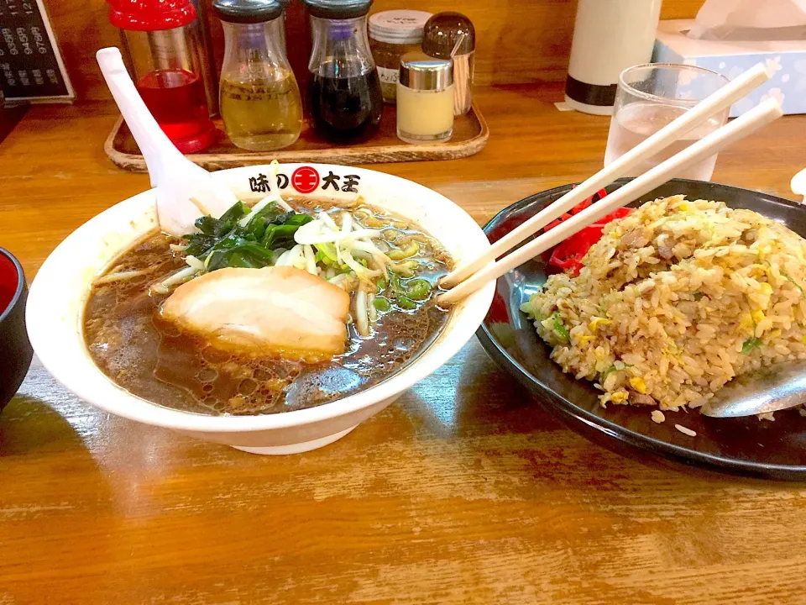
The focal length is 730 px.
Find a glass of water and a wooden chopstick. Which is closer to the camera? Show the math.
Glass of water: pixel (659, 109), depth ~ 47.6 cm
Wooden chopstick: pixel (620, 197), depth ~ 28.0 cm
Compare the depths: 28.0 < 47.6
Closer: wooden chopstick
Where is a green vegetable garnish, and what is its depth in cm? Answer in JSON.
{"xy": [245, 239], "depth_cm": 37.0}
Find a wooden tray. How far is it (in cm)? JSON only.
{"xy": [318, 150], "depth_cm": 54.9}
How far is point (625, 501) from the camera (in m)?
0.302
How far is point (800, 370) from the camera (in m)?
0.325
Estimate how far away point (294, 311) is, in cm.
32.3
